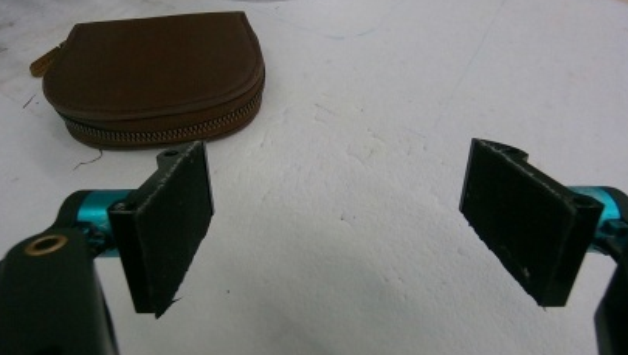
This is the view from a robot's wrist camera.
the pouch at (x=157, y=78) distance to camera ... 15.9 centimetres
the point at (x=459, y=76) distance to camera ... 21.8 centimetres
the point at (x=36, y=189) distance to camera ... 15.3 centimetres
the point at (x=534, y=13) distance to camera ... 27.0 centimetres
